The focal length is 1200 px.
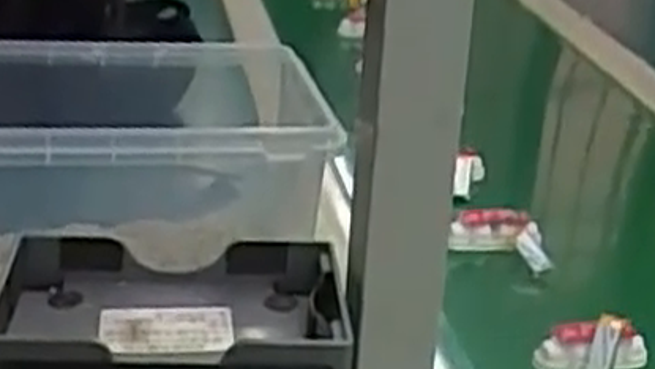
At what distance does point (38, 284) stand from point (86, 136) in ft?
0.25

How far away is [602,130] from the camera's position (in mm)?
2329

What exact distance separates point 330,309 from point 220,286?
66mm

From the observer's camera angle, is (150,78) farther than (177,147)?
Yes

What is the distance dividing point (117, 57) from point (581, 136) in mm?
1804

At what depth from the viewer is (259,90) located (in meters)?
0.73

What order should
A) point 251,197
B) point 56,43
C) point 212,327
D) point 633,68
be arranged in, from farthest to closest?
1. point 633,68
2. point 251,197
3. point 56,43
4. point 212,327

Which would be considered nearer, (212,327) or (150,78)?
(212,327)

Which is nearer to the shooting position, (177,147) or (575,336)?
(177,147)

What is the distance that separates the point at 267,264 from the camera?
585 millimetres

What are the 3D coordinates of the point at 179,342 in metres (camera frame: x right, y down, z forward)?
(-0.066, 0.071, 0.544)

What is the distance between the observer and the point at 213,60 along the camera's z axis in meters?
0.71

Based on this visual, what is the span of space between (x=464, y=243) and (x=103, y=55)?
0.25 metres

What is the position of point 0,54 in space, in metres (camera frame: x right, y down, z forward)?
(-0.187, -0.075, 0.694)

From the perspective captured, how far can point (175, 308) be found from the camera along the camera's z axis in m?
0.57

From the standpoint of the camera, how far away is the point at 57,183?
72.0 cm

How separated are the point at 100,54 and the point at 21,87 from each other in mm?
63

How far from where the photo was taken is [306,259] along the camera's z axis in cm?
58.4

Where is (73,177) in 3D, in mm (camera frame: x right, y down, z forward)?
(-150, -4, 718)

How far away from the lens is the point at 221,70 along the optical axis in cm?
71.9

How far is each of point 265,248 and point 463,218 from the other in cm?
20.9

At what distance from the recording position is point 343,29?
1.22 meters

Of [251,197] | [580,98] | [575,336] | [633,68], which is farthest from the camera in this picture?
[580,98]
